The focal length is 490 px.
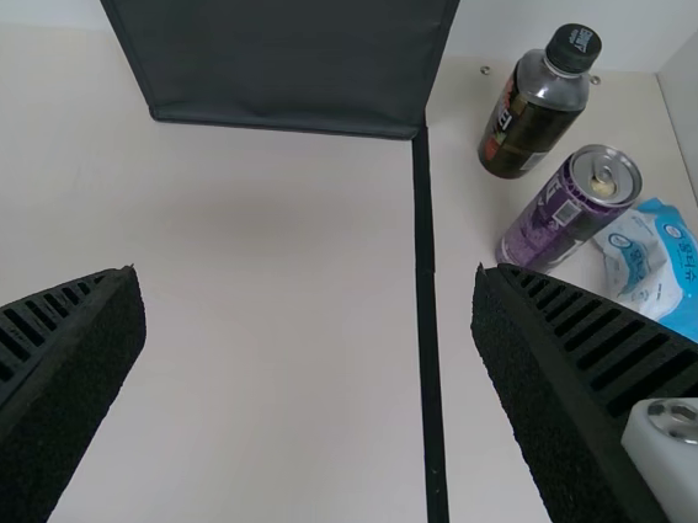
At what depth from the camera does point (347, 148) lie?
20.71 inches

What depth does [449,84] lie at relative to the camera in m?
0.578

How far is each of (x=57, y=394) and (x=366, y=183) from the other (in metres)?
0.449

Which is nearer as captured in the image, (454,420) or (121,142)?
(454,420)

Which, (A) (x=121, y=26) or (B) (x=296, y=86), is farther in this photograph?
(B) (x=296, y=86)

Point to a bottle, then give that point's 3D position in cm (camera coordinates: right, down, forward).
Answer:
(541, 113), at (17.3, -13.3, 43.2)

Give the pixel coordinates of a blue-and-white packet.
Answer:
(656,267)

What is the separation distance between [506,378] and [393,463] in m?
0.342

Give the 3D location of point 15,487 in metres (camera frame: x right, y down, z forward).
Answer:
(-0.047, 0.032, 0.068)

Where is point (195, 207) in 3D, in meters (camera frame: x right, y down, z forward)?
(-0.155, -0.055, 0.483)

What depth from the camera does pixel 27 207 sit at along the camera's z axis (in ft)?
1.535

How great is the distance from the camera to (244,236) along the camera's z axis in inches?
18.67

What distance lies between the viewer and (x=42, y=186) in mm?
478

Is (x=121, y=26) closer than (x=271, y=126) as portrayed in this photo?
Yes

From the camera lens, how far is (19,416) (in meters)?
0.069

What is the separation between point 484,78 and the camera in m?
0.587

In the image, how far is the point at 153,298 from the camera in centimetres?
44.3

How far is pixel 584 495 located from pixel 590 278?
472 mm

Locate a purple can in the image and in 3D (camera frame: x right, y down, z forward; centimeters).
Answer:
[559, 218], at (16.4, -3.4, 37.7)

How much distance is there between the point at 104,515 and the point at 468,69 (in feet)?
1.935
